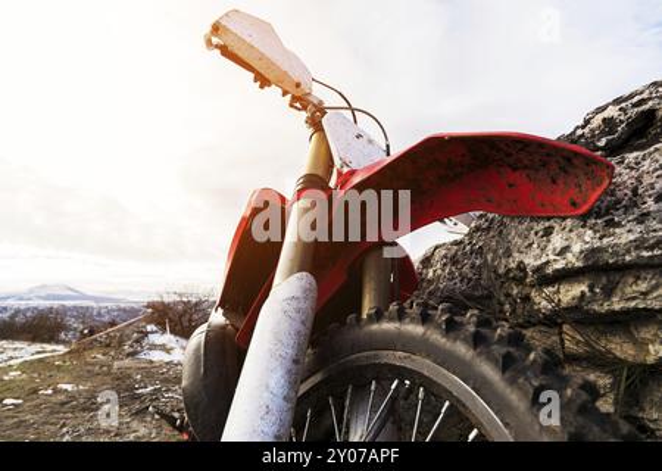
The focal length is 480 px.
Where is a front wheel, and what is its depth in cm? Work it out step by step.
Position in the image: (442, 383)
Endpoints: (306, 371), (627, 427)
Apparent size = √((627 − 306)² + (427 − 371)²) = 326 px
Physical size ≈ 56.5 cm
Depth = focal length × physical size ÷ apparent size = 480 × 56.5 ÷ 326 = 83.2 cm
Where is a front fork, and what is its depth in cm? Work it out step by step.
Position in the image: (293, 320)
Endpoints: (252, 440), (322, 131)
Apparent size = √((322 − 252)² + (440 − 131)²) = 317 px
Physical size ≈ 60.0 cm
Depth = focal length × physical size ÷ apparent size = 480 × 60.0 ÷ 317 = 90.9 cm
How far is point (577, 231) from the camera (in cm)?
103.7
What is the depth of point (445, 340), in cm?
82.1
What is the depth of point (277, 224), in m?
1.319
